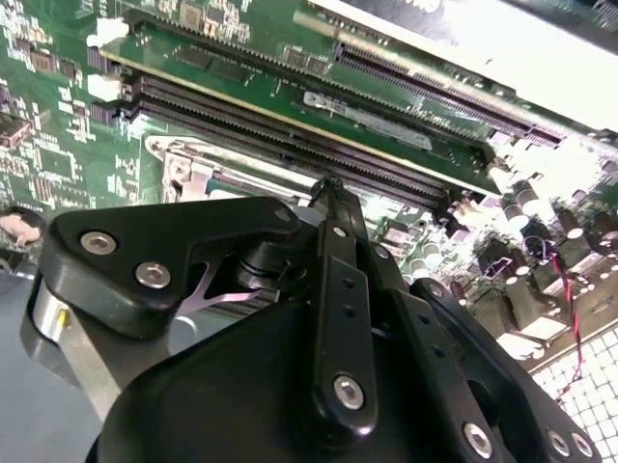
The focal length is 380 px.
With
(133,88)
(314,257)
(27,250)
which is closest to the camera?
(314,257)

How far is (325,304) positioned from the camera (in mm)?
83

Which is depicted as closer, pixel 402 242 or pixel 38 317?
pixel 38 317

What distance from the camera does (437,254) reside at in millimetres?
186

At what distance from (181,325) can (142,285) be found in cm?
18.7

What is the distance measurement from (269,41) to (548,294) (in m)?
0.174

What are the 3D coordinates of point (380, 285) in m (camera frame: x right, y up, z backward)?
(0.021, -0.016, -0.109)

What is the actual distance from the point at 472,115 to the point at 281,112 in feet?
0.230

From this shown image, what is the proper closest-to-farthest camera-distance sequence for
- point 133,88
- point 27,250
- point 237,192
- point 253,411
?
point 253,411 → point 133,88 → point 237,192 → point 27,250

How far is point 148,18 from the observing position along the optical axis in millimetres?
128

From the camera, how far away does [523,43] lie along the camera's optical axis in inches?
2.52

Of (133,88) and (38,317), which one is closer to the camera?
(38,317)

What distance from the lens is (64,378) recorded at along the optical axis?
84 millimetres

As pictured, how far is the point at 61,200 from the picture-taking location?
0.196 meters

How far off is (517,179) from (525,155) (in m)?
0.012

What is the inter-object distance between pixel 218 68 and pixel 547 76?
9.4 centimetres

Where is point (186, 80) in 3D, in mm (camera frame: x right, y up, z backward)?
(-36, 44, -112)

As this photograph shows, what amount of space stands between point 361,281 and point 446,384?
0.032 m

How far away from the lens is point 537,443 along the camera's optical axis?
78mm

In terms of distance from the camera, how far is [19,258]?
0.753 feet

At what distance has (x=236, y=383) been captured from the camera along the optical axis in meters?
0.065

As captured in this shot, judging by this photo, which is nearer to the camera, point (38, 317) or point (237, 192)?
point (38, 317)

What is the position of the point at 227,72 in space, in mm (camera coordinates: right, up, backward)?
(-26, 50, -123)
